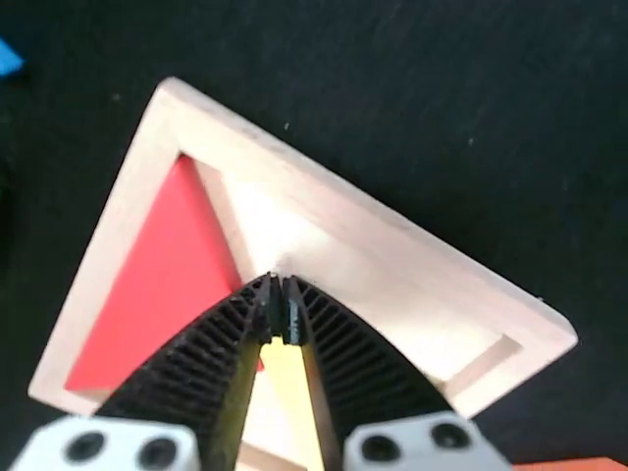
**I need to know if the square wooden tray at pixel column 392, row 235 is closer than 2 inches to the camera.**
no

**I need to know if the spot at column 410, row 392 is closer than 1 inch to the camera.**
no

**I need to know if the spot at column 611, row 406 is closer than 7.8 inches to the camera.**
yes

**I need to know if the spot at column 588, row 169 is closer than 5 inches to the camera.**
yes

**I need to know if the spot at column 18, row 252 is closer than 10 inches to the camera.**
yes

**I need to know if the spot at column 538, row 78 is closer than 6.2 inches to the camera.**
yes

